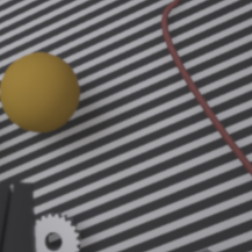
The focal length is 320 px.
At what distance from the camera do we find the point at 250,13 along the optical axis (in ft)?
0.869

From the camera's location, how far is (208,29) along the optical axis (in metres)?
0.261

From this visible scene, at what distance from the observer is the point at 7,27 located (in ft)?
0.830

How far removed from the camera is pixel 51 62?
0.199 m

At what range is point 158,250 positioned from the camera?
0.765 ft

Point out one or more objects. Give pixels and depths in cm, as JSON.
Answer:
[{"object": "gear", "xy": [51, 251], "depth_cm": 21.3}]

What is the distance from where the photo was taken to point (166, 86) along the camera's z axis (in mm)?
252

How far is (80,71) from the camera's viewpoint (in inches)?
9.86

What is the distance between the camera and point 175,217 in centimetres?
23.7
